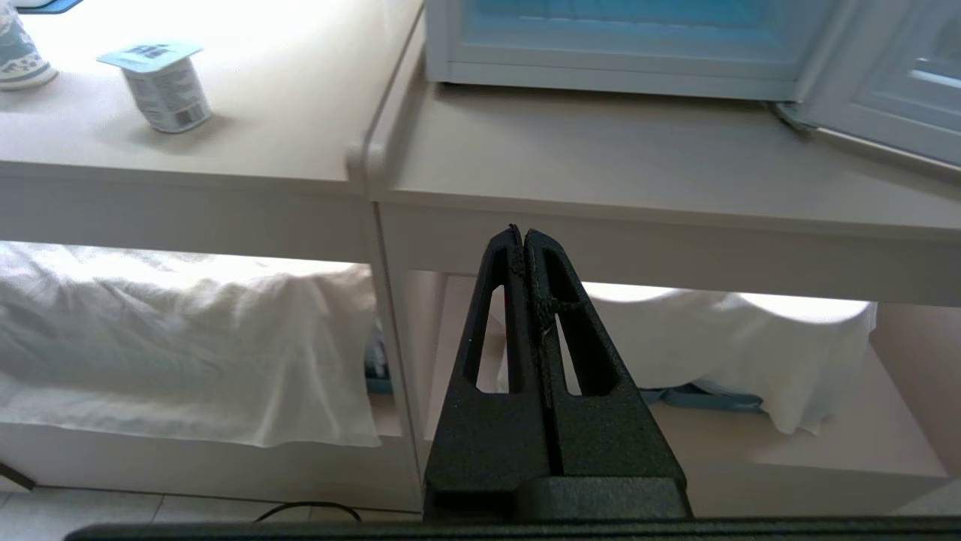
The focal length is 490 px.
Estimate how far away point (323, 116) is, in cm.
45.1
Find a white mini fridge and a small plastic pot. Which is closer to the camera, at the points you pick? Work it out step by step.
White mini fridge: at (616, 68), depth ≈ 46.5 cm
Small plastic pot: at (166, 90), depth ≈ 39.8 cm
Compare the depths: 39.8 < 46.5
Closer: small plastic pot
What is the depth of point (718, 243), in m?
0.409
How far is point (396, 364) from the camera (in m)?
0.599
